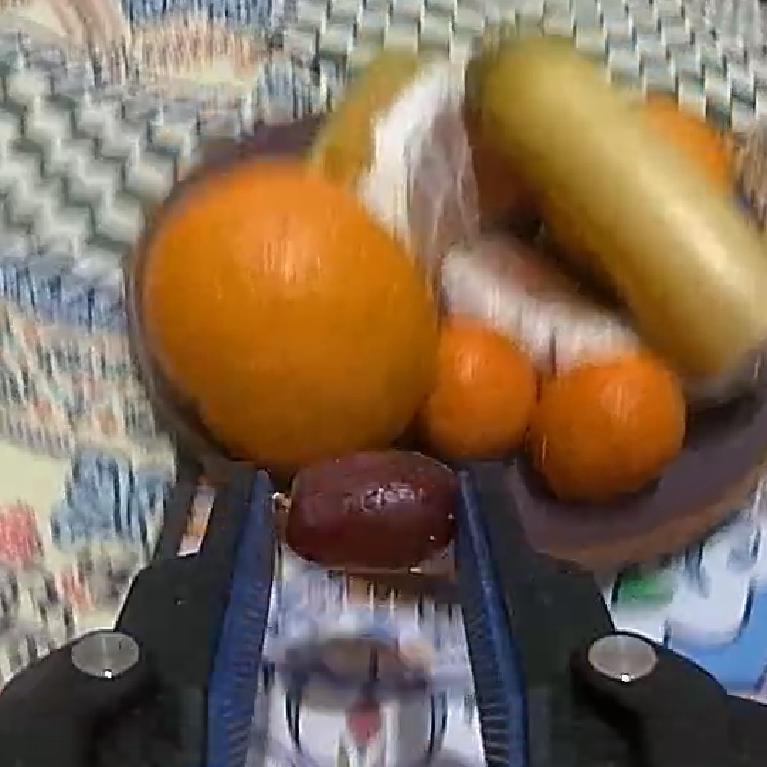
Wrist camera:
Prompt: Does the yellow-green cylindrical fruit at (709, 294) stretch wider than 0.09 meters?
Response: no

